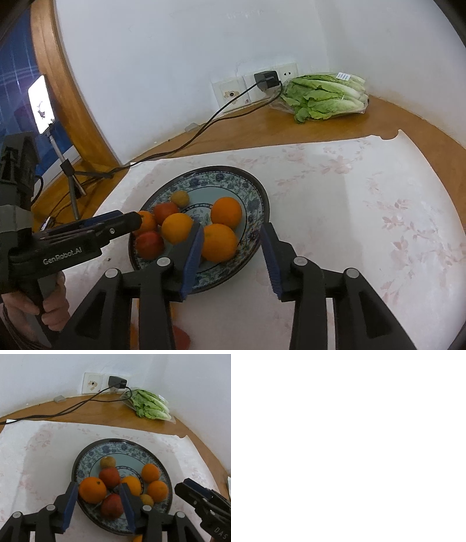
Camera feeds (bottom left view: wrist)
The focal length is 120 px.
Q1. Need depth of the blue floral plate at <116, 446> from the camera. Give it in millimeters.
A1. ~232 mm.

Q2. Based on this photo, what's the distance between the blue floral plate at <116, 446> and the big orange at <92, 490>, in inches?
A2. ~4.6 in.

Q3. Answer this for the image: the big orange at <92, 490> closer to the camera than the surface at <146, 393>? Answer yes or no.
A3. Yes.

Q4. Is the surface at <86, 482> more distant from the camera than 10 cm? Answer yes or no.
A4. Yes.

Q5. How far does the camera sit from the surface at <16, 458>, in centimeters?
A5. ~15.1 cm.

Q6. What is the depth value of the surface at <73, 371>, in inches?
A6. ~12.4 in.

